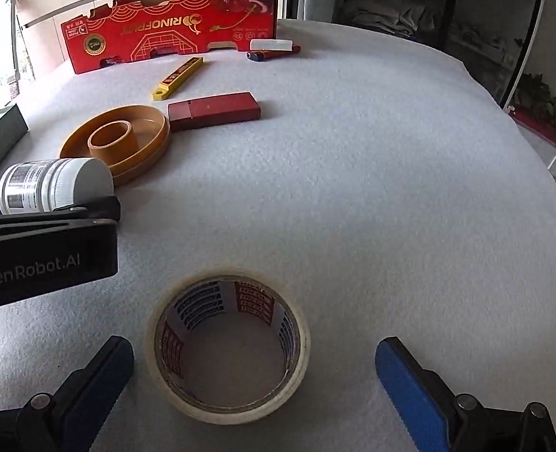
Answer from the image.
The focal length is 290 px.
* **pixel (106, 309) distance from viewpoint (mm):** 112
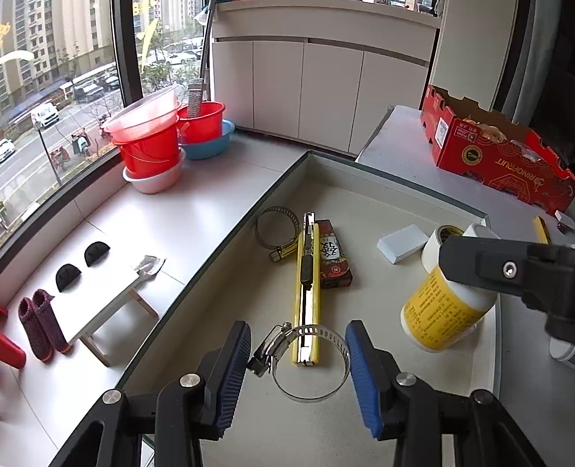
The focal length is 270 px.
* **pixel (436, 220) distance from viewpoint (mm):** 258
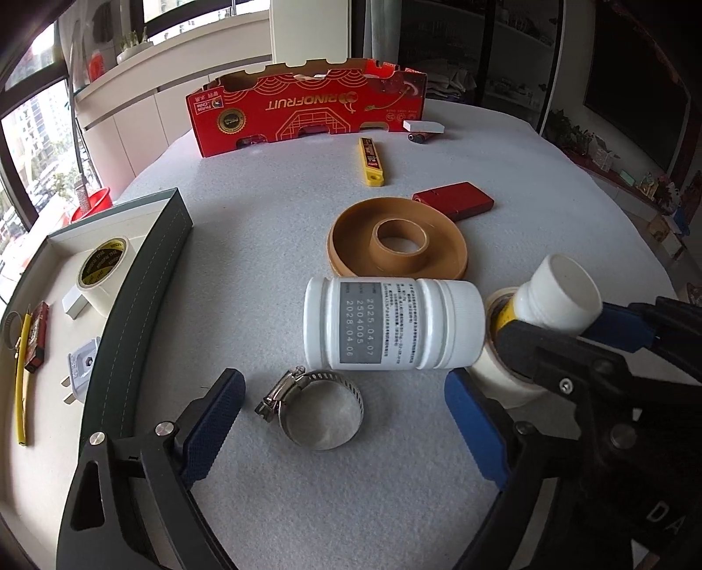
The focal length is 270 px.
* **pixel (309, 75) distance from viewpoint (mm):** 369
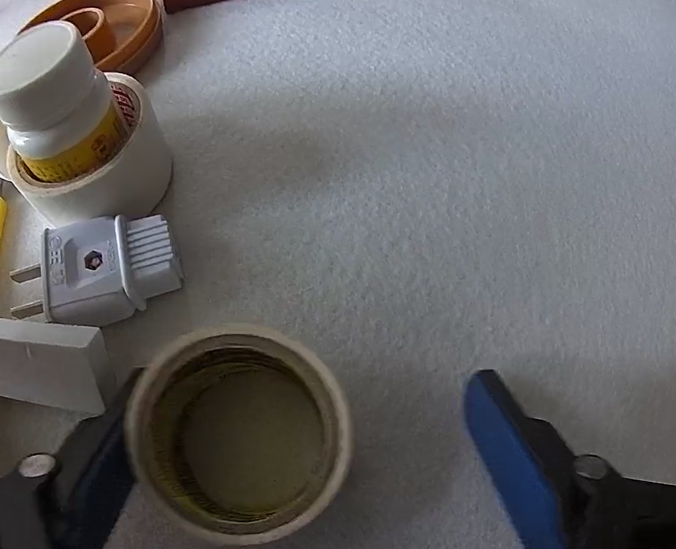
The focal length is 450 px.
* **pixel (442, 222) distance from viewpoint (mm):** 143
